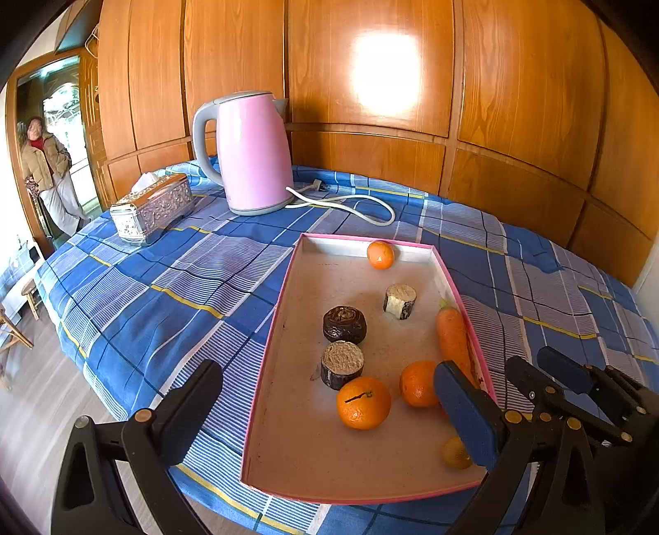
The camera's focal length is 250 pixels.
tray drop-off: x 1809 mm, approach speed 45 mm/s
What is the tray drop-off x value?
1809 mm

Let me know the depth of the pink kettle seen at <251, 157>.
Maybe 40.6 cm.

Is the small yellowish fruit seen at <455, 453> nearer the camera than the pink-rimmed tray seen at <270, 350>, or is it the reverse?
Pretty sure it's the small yellowish fruit.

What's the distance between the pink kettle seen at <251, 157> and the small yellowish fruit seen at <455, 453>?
About 50.5 cm, straight-line.

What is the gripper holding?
nothing

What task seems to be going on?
picking or sorting produce on a tray

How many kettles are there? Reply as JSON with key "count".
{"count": 1}

